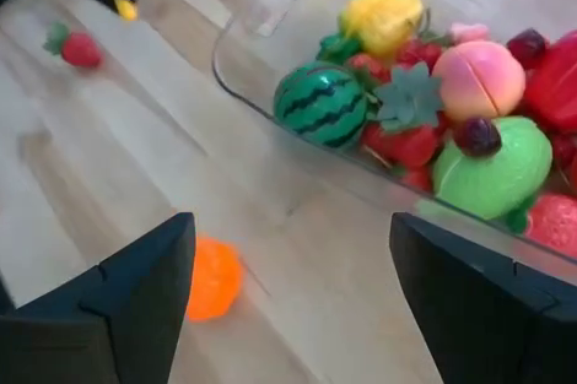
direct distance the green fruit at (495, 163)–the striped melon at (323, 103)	9.9cm
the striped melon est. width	5.8cm
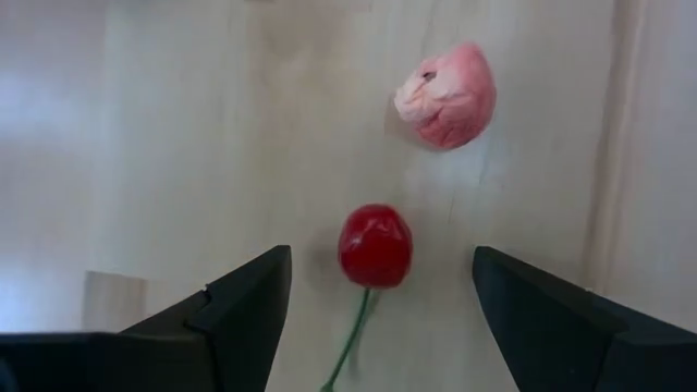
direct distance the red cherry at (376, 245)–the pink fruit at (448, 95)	4.4cm
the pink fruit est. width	2.7cm
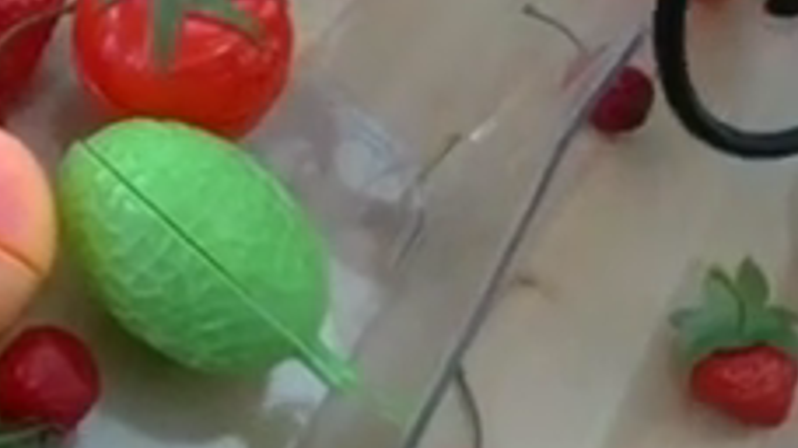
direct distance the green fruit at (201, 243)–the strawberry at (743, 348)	16.2cm
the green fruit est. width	4.8cm
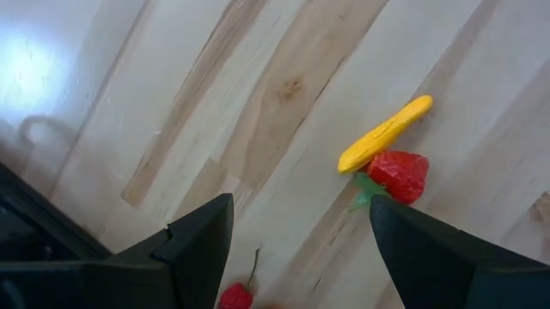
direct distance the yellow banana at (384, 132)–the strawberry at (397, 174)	2.7cm
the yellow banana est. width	1.3cm
